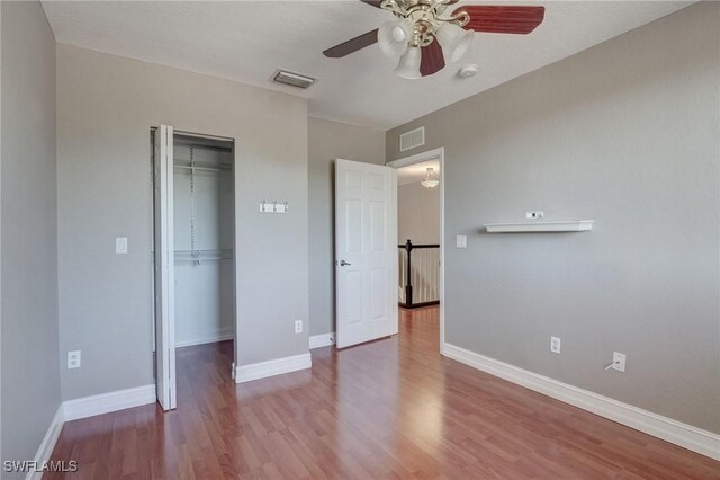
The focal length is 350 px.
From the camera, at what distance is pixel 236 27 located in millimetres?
2238

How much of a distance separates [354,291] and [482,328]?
1.42 meters

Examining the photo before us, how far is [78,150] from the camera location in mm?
2447

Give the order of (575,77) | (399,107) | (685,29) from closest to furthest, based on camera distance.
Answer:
1. (685,29)
2. (575,77)
3. (399,107)

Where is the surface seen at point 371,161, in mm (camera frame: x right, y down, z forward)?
(148, -981, 4430)

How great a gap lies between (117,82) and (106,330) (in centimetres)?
180

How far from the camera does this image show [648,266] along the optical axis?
7.35 feet

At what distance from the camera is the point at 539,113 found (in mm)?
2844

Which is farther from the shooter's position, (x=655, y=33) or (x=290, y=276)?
(x=290, y=276)

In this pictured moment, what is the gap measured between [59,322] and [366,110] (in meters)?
3.17

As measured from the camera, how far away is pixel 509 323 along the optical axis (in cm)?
308

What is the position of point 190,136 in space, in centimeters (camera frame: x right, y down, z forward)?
(-141, -86, 295)

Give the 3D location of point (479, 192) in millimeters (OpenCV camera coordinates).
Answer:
(1129, -451, 3328)

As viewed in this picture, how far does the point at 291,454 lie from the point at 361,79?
9.21 ft

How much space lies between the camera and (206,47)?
8.13ft

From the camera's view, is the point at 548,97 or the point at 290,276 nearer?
the point at 548,97

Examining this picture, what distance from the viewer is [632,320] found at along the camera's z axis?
2.32m

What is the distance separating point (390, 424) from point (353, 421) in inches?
9.8

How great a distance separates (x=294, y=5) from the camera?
6.62 feet

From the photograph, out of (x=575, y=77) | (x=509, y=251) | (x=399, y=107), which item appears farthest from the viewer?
(x=399, y=107)

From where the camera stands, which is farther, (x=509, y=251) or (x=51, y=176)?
(x=509, y=251)

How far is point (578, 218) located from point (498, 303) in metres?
1.00

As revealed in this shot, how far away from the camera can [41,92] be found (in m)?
2.04
